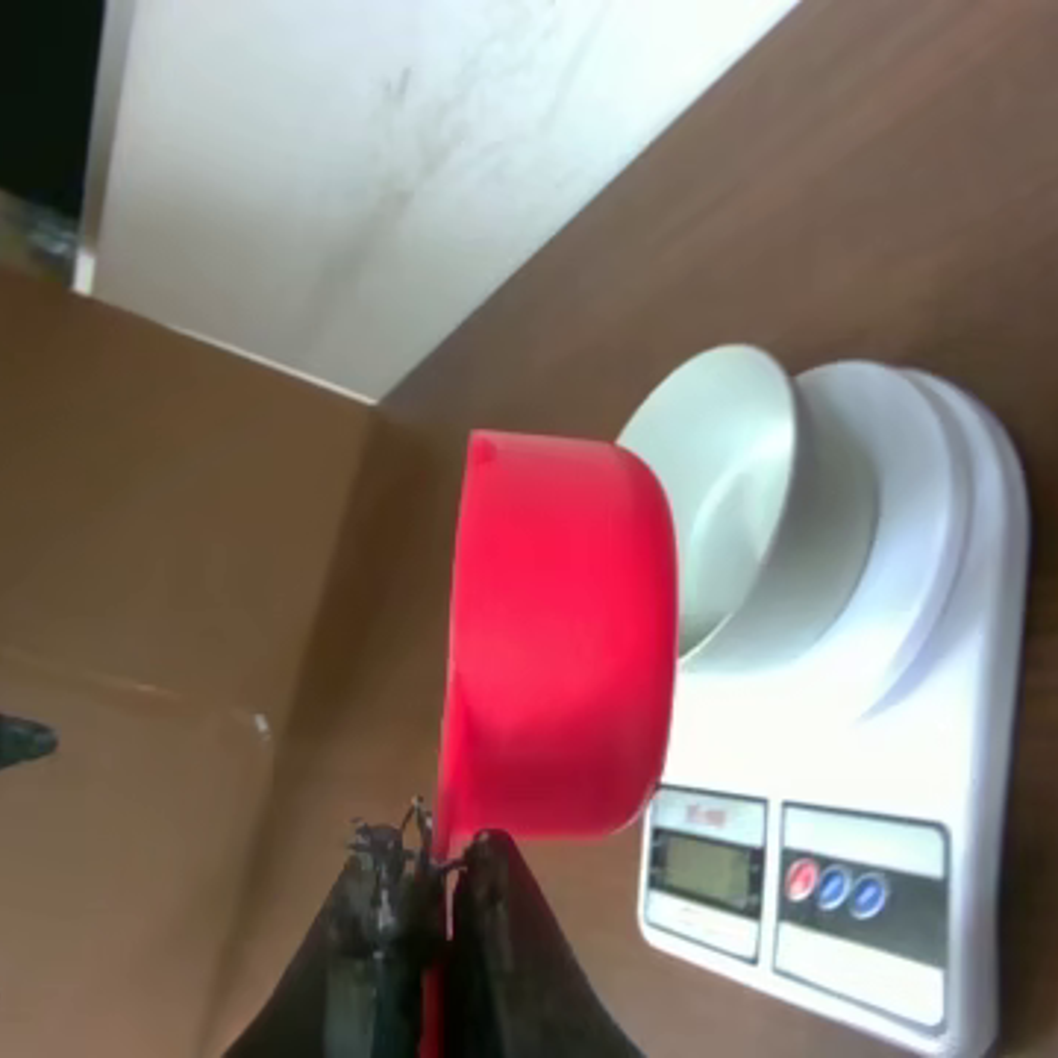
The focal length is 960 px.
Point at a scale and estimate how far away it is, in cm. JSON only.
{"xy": [824, 824], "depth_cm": 30.8}
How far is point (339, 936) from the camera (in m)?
0.071
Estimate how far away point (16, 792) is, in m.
0.957
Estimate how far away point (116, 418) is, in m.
1.081
